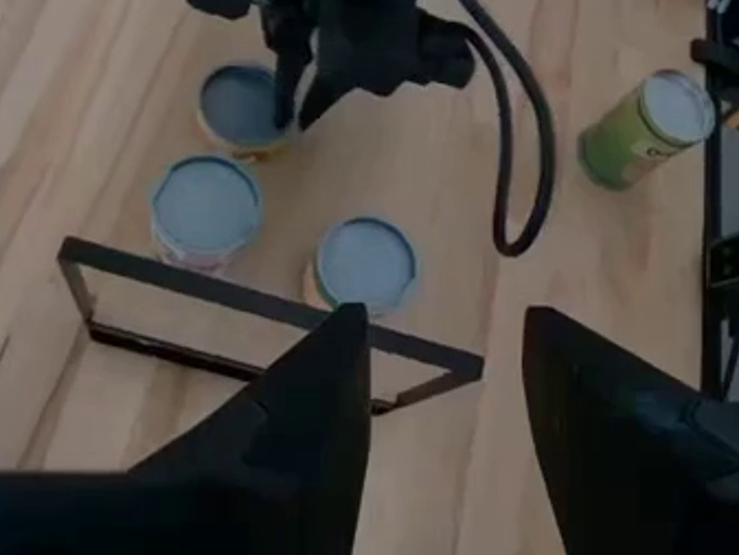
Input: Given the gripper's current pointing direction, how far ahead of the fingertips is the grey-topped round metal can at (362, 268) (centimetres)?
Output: 30.9
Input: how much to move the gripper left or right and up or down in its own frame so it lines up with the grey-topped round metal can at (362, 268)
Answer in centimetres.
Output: left: 3.1 / down: 12.3
